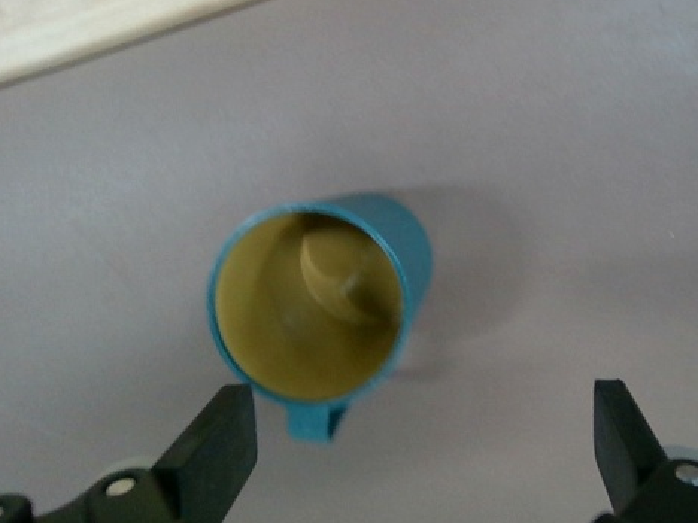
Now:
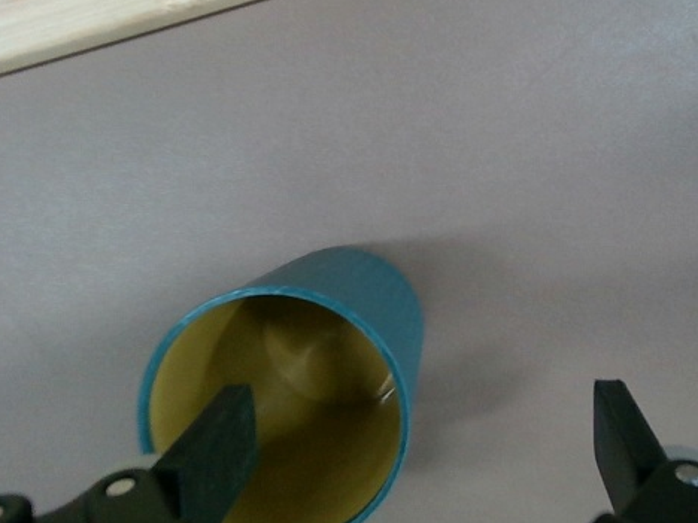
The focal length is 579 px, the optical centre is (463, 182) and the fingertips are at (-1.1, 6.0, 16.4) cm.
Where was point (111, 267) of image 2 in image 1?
[178, 213]
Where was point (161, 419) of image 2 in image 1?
[226, 319]
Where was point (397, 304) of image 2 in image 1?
[411, 241]
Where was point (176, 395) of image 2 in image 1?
[235, 302]
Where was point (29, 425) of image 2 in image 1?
[117, 342]
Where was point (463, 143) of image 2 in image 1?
[464, 105]
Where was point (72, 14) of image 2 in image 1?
[144, 5]
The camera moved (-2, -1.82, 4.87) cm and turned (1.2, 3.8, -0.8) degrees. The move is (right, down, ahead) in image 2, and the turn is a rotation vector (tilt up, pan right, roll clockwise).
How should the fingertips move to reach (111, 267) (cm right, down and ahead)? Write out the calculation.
Same point in image 1: (178, 213)
Lens distortion: small
Without the rotation = (178, 213) rotated by (-1.2, -3.8, 0.8) degrees = (128, 222)
Shift in y = 222 - 267 = -45 px
Pixels from centre = 222 - 182 = 40 px
Depth = (focal length · move down - pixels from centre · move ahead) / shift = (579 · (-1.82) - 40 · 4.87) / (-45) = (-1053.78 - 194.8) / (-45) = -1248.58 / (-45) = 27.7 cm
Right of the camera ≈ -17.1 cm
Down from the camera ≈ 4.1 cm
From the fingertips = (right, down, depth) - fingertips = (-17.1, 4.1, 27.7) - (-1.1, 6.0, 16.4) = (-16.0, -1.9, 11.3) cm
Between the fingers? no
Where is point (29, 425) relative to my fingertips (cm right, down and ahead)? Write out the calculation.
Same point in image 1: (117, 342)
Lens distortion: small
Without the rotation = (117, 342) rotated by (-1.2, -3.8, 0.8) degrees = (58, 357)
Shift in y = 357 - 425 = -68 px
Pixels from centre = 357 - 182 = 175 px
Depth = (focal length · move down - pixels from centre · move ahead) / shift = (579 · (-1.82) - 175 · 4.87) / (-68) = (-1053.78 - 852.25) / (-68) = -1906.03 / (-68) = 28.0 cm
Right of the camera ≈ -21.3 cm
Down from the camera ≈ 11.9 cm
From the fingertips = (right, down, depth) - fingertips = (-21.3, 11.9, 28.0) - (-1.1, 6.0, 16.4) = (-20.2, 5.9, 11.6) cm
Between the fingers? no
